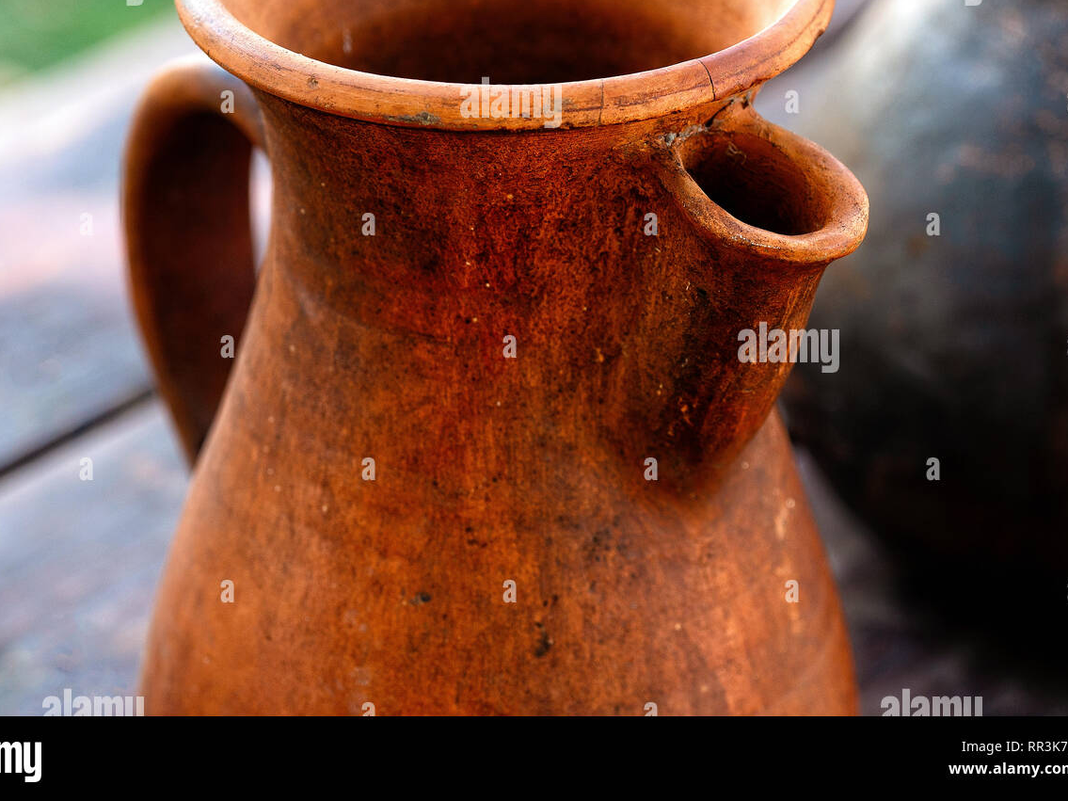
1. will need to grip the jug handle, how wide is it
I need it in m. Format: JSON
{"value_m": 0.024}
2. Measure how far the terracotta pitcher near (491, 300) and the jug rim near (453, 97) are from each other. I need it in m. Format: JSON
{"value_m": 0.039}
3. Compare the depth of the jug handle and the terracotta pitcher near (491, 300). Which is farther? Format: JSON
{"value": "jug handle"}
